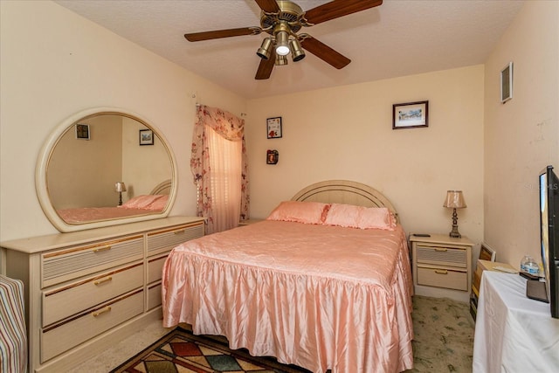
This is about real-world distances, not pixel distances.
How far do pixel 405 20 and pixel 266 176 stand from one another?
2651 mm

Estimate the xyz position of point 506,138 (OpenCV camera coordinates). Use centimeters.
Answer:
(195, -41, 228)

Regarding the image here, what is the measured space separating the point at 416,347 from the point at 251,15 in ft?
9.26

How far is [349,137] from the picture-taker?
359 cm

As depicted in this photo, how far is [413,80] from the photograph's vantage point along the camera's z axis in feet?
10.6

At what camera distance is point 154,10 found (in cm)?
202

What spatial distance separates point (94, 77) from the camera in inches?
86.8

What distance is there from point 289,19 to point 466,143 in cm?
257

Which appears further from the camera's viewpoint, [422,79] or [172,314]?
[422,79]

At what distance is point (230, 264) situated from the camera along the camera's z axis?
1859 mm

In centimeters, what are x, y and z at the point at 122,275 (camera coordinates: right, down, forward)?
(-122, 69, 206)

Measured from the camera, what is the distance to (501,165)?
7.77ft

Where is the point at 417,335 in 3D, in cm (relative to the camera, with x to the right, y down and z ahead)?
(109, 119, 210)

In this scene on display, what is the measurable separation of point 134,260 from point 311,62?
8.53 ft

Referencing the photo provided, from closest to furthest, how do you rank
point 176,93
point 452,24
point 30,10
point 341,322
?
point 341,322 < point 30,10 < point 452,24 < point 176,93

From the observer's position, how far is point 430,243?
2781 millimetres

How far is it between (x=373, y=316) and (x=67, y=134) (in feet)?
8.08

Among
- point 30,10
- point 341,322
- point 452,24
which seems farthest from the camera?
point 452,24

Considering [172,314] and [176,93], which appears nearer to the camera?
[172,314]

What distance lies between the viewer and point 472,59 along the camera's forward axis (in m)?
2.82

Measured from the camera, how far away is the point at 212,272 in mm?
1916

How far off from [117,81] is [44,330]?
6.50 feet

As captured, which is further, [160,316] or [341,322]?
[160,316]
